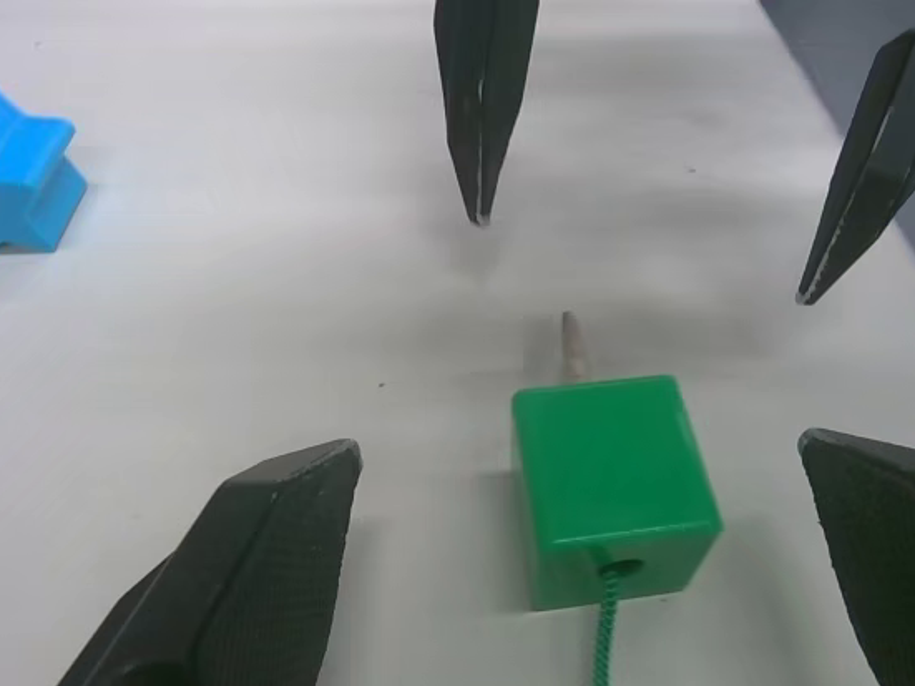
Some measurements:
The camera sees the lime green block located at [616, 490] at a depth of 3.9 inches.
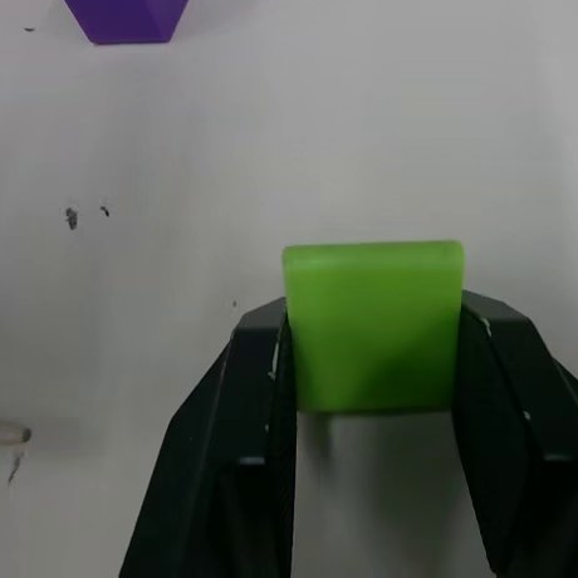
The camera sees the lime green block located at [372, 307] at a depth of 3.1 inches.
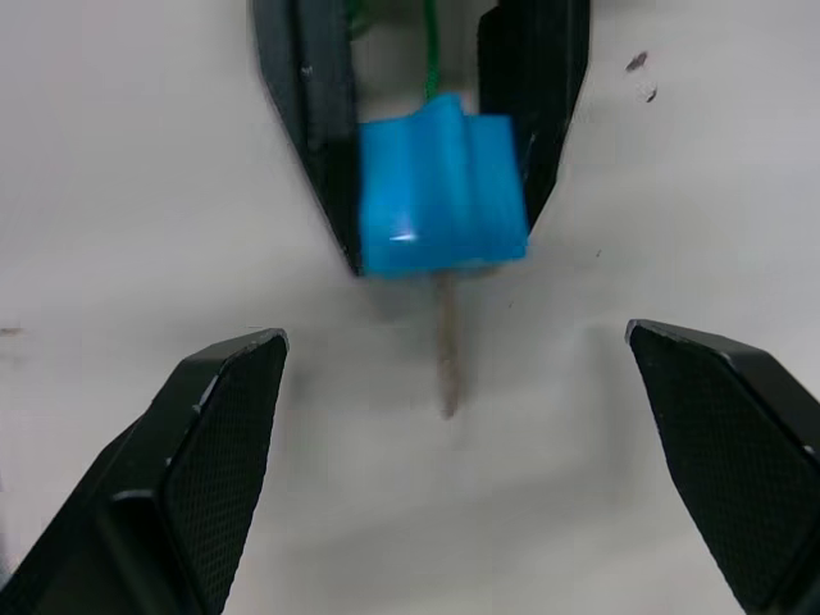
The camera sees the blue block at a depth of 3.4 inches.
